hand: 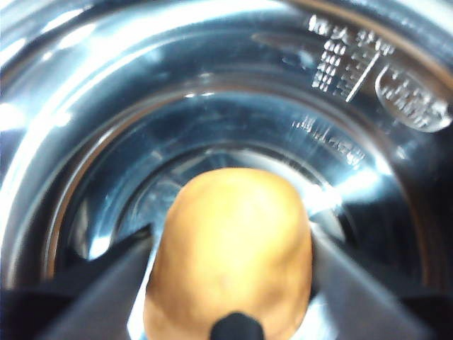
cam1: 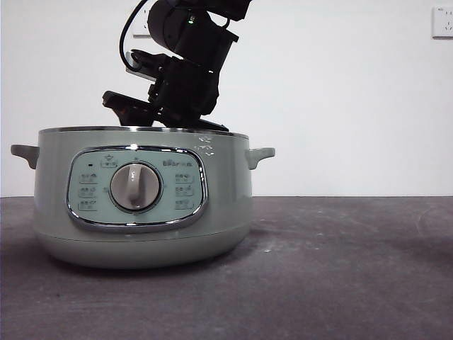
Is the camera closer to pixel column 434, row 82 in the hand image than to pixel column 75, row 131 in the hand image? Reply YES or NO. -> YES
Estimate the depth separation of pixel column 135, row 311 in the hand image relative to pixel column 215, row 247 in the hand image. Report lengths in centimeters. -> 5.3 cm, approximately.
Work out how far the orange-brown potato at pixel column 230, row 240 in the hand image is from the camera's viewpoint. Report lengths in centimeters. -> 9.0 cm or so.
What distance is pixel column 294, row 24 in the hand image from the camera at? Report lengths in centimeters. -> Maybe 11.0 cm.
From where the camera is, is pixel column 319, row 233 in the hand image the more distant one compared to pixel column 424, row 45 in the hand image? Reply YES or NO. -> YES
